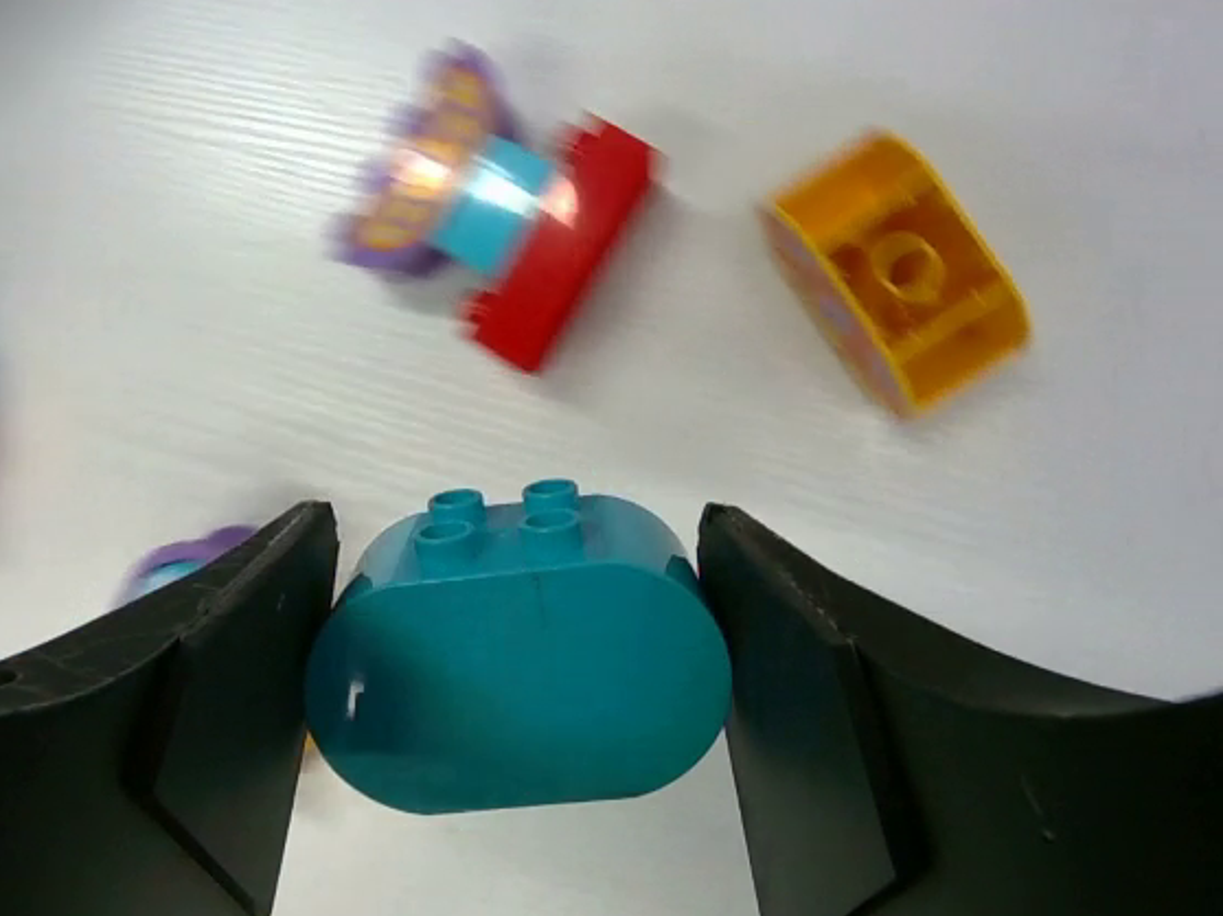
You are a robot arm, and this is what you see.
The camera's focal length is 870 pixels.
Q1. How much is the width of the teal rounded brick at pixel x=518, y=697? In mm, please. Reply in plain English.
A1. I'd say 54 mm.

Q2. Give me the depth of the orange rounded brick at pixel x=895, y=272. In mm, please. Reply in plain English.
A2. The orange rounded brick at pixel x=895, y=272 sits about 195 mm away.

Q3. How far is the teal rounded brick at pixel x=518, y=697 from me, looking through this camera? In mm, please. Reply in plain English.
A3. Looks like 114 mm.

